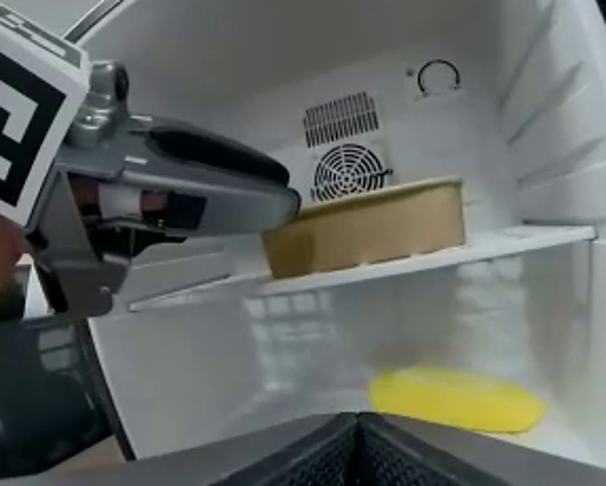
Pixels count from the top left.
the spot at pixel (x=372, y=127) range from camera = 35.3 cm
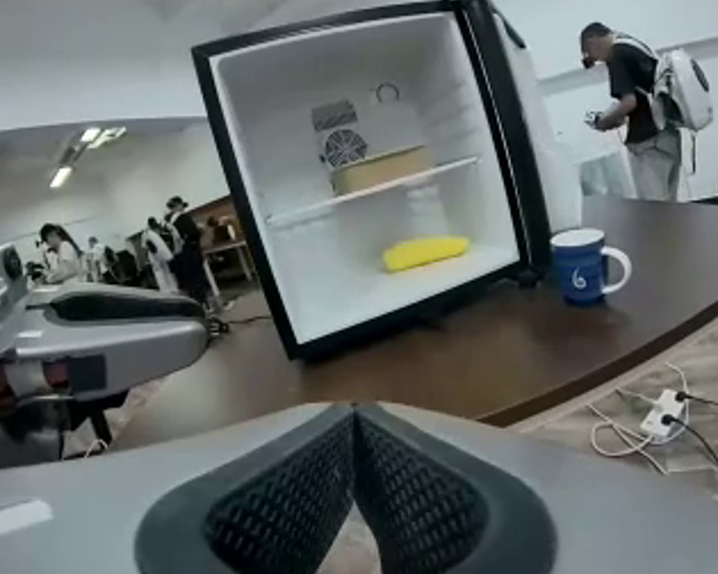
the blue mug at (x=586, y=265) range from camera = 40.9 cm
